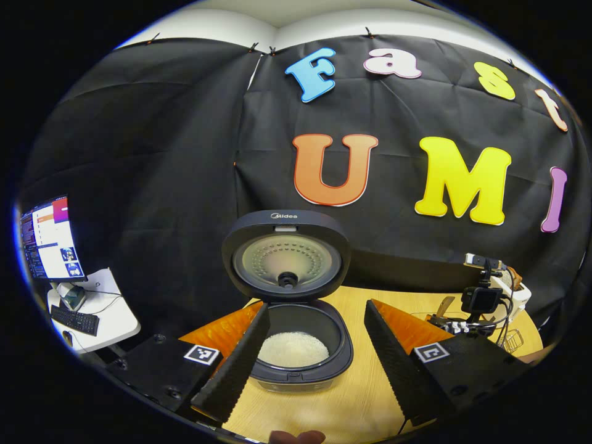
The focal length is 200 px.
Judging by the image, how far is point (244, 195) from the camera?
83.3 cm

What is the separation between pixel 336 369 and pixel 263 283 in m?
0.229

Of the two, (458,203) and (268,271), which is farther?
(458,203)

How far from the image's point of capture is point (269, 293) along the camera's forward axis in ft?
1.203

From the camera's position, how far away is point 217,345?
0.263 ft

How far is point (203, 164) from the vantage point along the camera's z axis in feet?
2.362

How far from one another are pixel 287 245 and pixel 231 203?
1.996ft

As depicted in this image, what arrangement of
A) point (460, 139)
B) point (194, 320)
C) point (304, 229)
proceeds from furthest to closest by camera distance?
point (194, 320) → point (460, 139) → point (304, 229)

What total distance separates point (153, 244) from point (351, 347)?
2.571ft

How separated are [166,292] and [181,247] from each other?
255 millimetres

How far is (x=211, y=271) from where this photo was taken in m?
0.821

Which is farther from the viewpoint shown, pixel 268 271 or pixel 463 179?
pixel 463 179

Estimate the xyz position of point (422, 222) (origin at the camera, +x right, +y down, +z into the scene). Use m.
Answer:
(0.399, 0.002, 0.526)

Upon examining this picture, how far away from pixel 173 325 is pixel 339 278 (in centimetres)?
89.8

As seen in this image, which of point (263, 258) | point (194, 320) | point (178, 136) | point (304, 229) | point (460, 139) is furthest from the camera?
point (194, 320)

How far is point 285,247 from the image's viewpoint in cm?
31.9

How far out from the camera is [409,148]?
50.5cm

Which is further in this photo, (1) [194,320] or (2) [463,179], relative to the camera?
(1) [194,320]

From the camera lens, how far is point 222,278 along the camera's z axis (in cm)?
86.2

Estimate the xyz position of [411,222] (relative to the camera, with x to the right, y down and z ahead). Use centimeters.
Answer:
(36.5, 0.2, 54.6)

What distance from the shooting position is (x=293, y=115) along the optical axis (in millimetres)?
712

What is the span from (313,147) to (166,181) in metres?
0.596

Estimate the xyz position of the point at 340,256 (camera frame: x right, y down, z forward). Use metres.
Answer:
(0.076, 0.067, 0.322)
